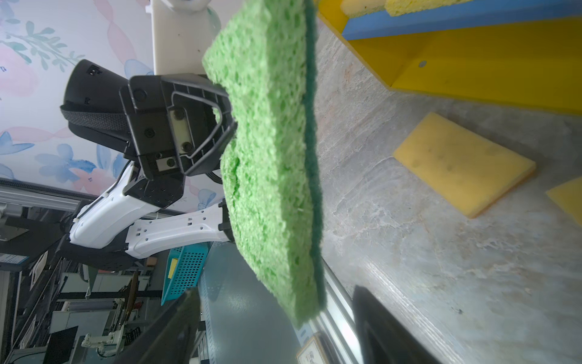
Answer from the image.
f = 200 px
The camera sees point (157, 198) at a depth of 11.0 inches.
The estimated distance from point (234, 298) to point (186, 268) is 11.8 inches.
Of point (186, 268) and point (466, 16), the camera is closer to point (466, 16).
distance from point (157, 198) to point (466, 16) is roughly 14.1 inches
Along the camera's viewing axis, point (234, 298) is 22.7 inches out.
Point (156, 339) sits 2.5 inches from the camera.
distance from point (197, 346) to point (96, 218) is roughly 23.5 inches
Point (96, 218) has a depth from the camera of 12.7 inches.
